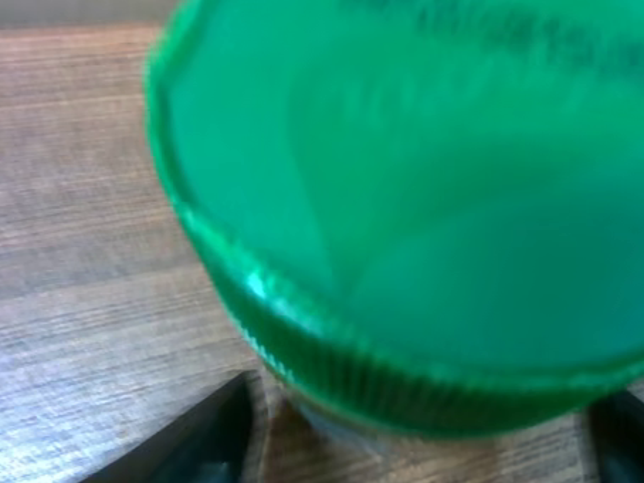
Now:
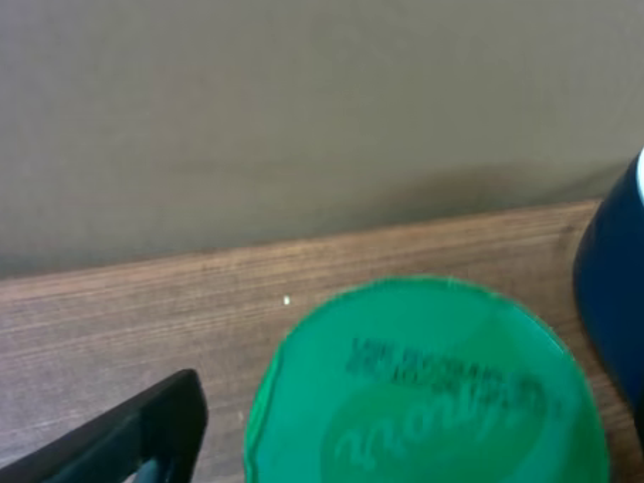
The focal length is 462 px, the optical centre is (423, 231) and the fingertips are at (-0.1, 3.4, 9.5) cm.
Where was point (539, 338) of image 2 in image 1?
out of view
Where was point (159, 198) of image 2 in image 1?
out of view
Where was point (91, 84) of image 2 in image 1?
out of view
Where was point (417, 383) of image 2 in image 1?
[459, 31]
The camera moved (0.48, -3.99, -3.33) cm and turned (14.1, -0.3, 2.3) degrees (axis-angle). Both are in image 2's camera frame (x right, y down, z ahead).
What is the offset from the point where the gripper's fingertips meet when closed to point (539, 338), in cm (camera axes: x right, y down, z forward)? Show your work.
In image 1: out of view, so can't triangulate
Depth ≈ 9.7 cm
Right of the camera = (x − centre x) × depth / focal length = (539 − 423) × 9.7 / 462 = 2.4 cm
Down from the camera = (y − centre y) × depth / focal length = (338 − 231) × 9.7 / 462 = 2.2 cm
Offset = (right, down, depth) − fingertips = (2.4, 2.2, 9.7) − (-0.1, 3.4, 9.5) = (2.5, -1.2, 0.2) cm
Between the fingers? maybe
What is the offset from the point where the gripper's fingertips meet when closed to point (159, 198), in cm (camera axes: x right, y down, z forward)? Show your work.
In image 1: out of view, so can't triangulate
Depth ≈ 18.9 cm
Right of the camera = (x − centre x) × depth / focal length = (159 − 423) × 18.9 / 462 = -10.8 cm
Down from the camera = (y − centre y) × depth / focal length = (198 − 231) × 18.9 / 462 = -1.3 cm
Offset = (right, down, depth) − fingertips = (-10.8, -1.3, 18.9) − (-0.1, 3.4, 9.5) = (-10.7, -4.7, 9.4) cm
Between the fingers? no
